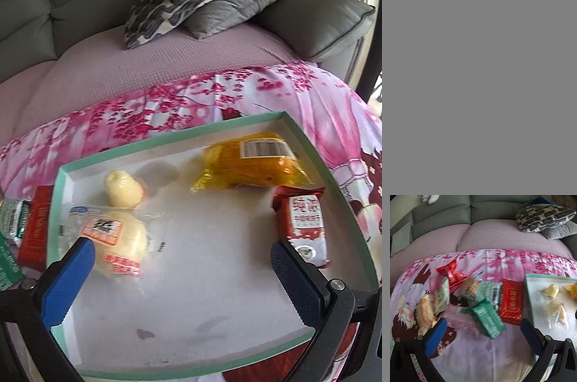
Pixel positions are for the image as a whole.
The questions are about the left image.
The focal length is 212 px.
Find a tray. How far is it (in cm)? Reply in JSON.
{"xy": [170, 144], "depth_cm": 24.6}
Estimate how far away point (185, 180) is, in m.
0.230
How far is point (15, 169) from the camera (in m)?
0.291
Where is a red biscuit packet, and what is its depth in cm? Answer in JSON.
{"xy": [305, 220], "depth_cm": 15.9}
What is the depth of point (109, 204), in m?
0.226
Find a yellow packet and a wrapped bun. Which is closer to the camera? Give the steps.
Yellow packet: pixel (249, 161), depth ~ 17.8 cm
Wrapped bun: pixel (115, 241), depth ~ 15.3 cm
Depths: 15.3 < 17.8
Closer: wrapped bun
